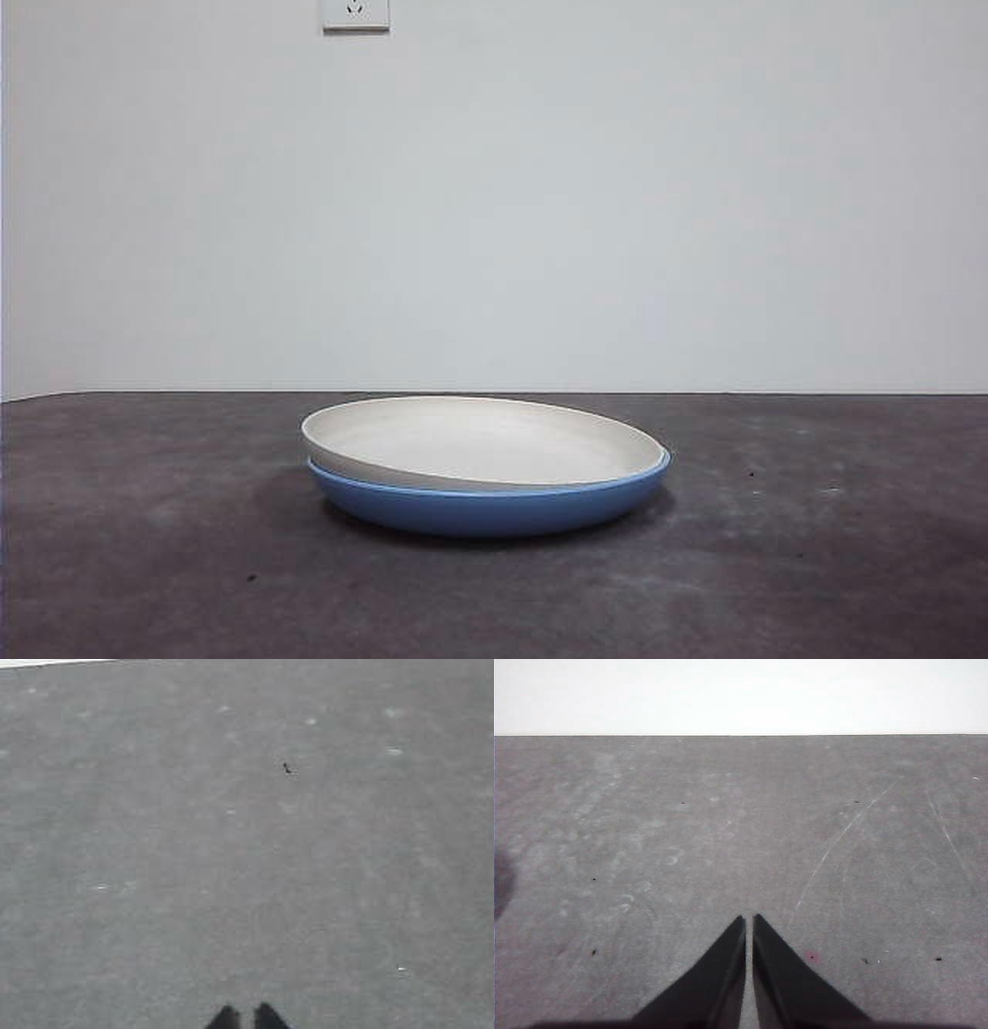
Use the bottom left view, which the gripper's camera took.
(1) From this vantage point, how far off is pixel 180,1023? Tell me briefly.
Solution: 286 millimetres.
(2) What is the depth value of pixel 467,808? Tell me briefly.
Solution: I'd say 422 millimetres.
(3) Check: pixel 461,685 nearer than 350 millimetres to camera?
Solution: no
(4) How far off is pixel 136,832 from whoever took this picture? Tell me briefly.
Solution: I'd estimate 420 millimetres.
